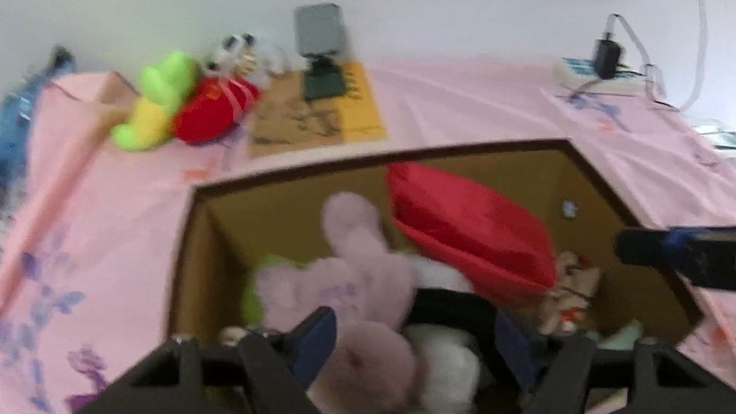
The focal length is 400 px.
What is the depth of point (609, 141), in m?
0.53
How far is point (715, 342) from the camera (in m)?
0.30
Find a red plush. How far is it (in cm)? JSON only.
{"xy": [460, 223], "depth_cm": 26.6}
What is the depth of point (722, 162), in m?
0.53
